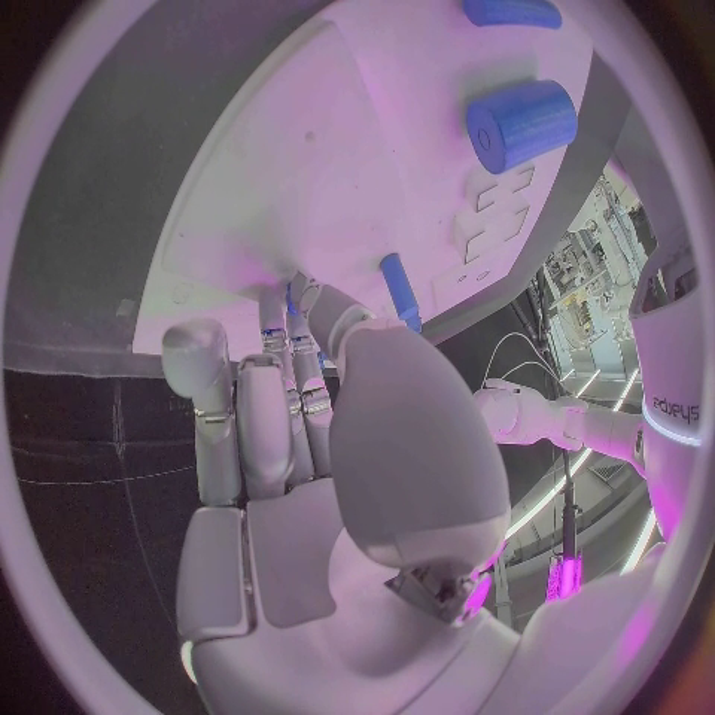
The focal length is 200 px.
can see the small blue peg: YES
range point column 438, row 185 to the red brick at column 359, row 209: Not found
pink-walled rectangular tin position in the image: No pink-walled rectangular tin in this image
